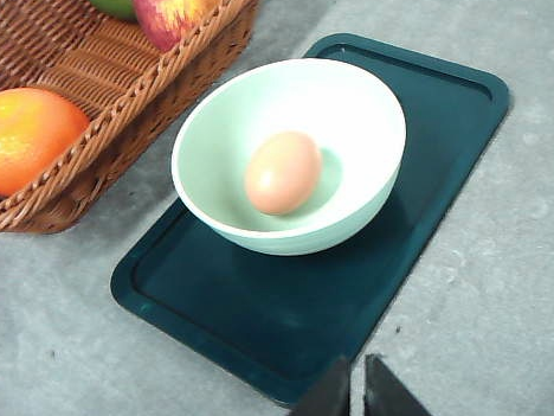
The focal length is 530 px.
If someone assumed the green bowl seen at (330,100) was exactly as large as the small smooth reddish-brown egg seen at (283,170), would they overestimate or underestimate the size of the green bowl seen at (330,100)? Answer in JSON.
=> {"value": "underestimate"}
If the round orange fruit seen at (20,128) were shoved to the right across the picture, would it head toward the middle or the edge? Answer in JSON.
=> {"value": "the middle"}
Would swinging the camera left bring the round orange fruit seen at (20,128) closer to the middle of the image? Answer in JSON.
=> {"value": "yes"}
